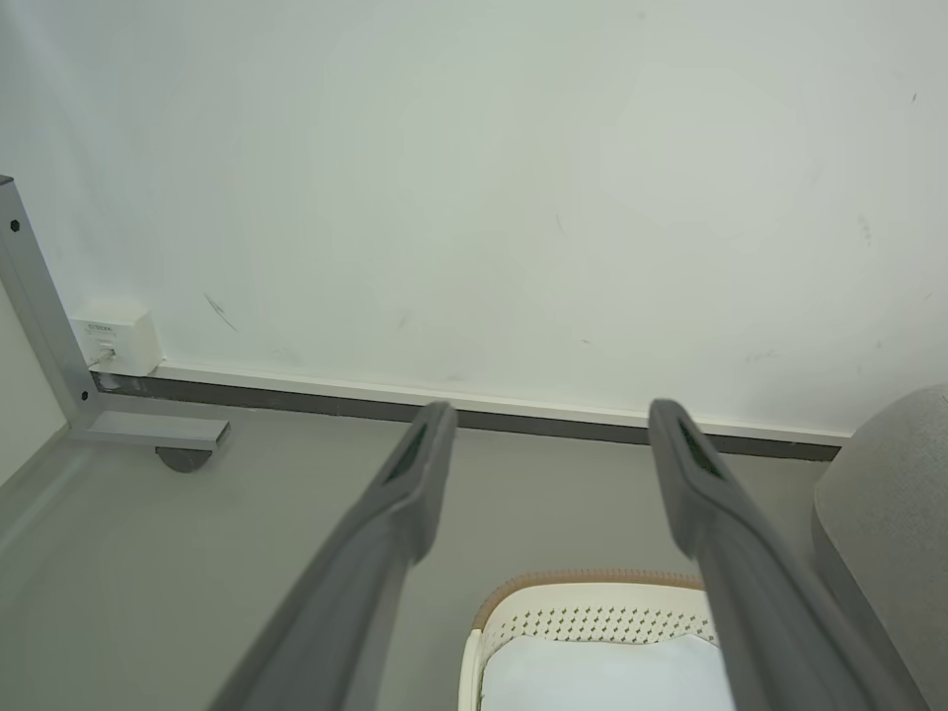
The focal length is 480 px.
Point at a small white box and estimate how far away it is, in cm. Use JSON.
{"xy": [117, 336], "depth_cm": 67.1}
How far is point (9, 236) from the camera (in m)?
0.471
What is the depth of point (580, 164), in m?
0.615
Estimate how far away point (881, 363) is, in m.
0.813
